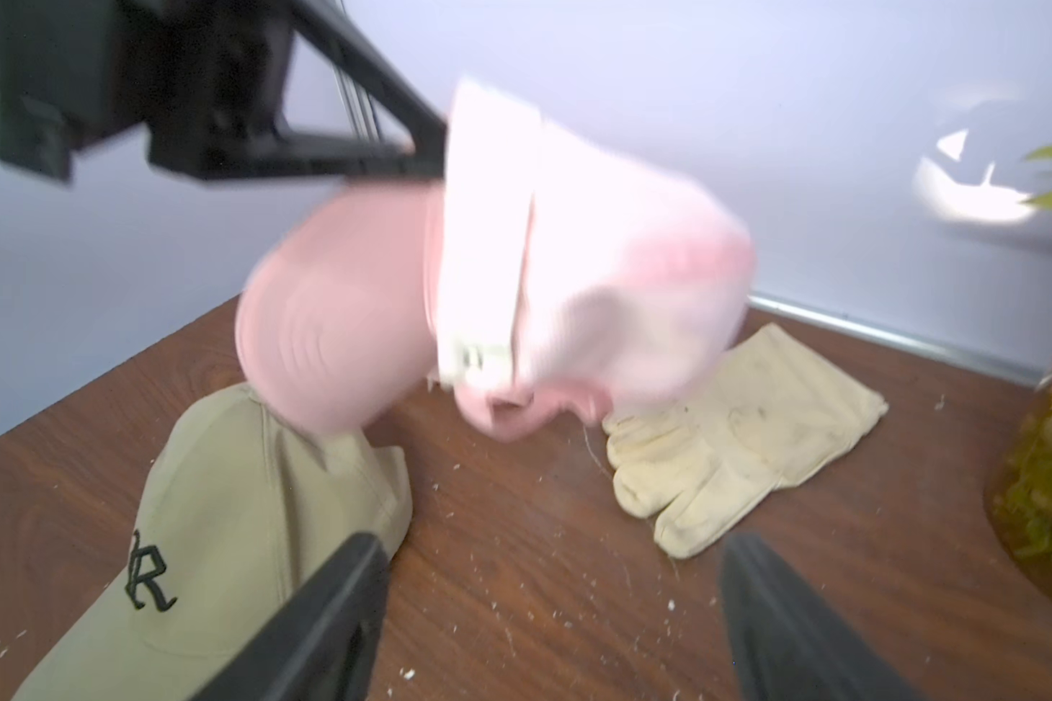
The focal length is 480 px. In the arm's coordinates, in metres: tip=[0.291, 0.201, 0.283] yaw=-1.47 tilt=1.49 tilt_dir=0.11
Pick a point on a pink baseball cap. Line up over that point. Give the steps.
Pink baseball cap: at (563, 267)
Where the gripper would land: below the picture
Error right in the picture ≈ 0.012 m
Error up in the picture ≈ 0.087 m
Picture right, in the arm's axes = (cos(yaw), sin(yaw)) = (cos(-1.47), sin(-1.47)) = (0.101, -0.995)
Picture up, in the arm's axes = (-sin(yaw), cos(yaw)) = (0.995, 0.101)
Move = error right × picture right + error up × picture up = 0.012 × (0.101, -0.995) + 0.087 × (0.995, 0.101) = (0.088, -0.003) m
New position = tip + move = (0.291, 0.201) + (0.088, -0.003) = (0.379, 0.198) m
Length of the move = √(0.088² + (-0.003)²) = 0.088 m
Lined up before moving (within 0.02 m)? 0.088 ≥ 0.02, so no
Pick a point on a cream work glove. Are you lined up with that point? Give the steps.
Cream work glove: at (737, 438)
Where the gripper would land: below the picture
Error right in the picture ≈ 0.157 m
Error up in the picture ≈ 0.237 m
Picture right, in the arm's axes = (cos(yaw), sin(yaw)) = (cos(-1.47), sin(-1.47)) = (0.101, -0.995)
Picture up, in the arm's axes = (-sin(yaw), cos(yaw)) = (0.995, 0.101)
Move = error right × picture right + error up × picture up = 0.157 × (0.101, -0.995) + 0.237 × (0.995, 0.101) = (0.252, -0.132) m
New position = tip + move = (0.291, 0.201) + (0.252, -0.132) = (0.543, 0.069) m
Length of the move = √(0.252² + (-0.132)²) = 0.284 m
Lined up (within 0.02 m)? 0.284 ≥ 0.02, so no
